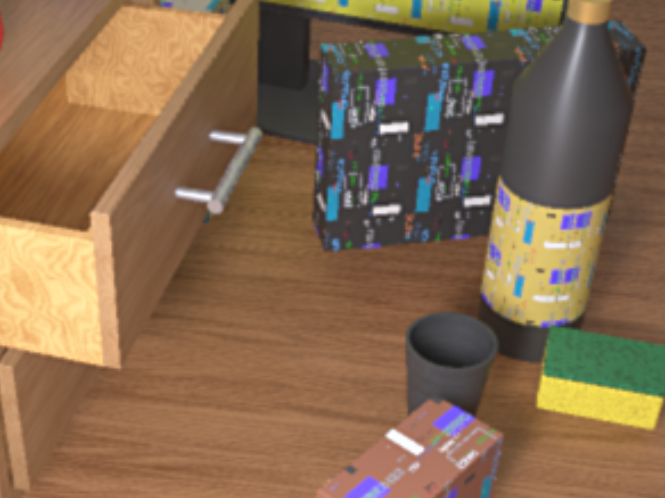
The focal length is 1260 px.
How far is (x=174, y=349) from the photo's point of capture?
1.065 meters

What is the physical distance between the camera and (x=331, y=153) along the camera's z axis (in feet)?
3.697

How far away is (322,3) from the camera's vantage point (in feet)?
4.403

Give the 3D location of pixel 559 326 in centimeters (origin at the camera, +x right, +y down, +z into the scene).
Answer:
(18.6, 6.4, 105.6)

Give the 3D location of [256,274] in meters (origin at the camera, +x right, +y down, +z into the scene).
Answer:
(-0.070, 0.023, 1.158)

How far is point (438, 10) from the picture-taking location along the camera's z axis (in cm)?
130.6

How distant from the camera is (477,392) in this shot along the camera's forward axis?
37.22 inches

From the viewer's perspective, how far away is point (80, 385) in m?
0.972

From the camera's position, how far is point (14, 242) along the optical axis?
0.767 m

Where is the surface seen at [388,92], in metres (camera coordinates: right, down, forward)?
(0.047, -0.135, 1.104)

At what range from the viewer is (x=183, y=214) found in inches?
35.08

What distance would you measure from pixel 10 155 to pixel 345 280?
1.099 feet

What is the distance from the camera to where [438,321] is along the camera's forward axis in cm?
97.4
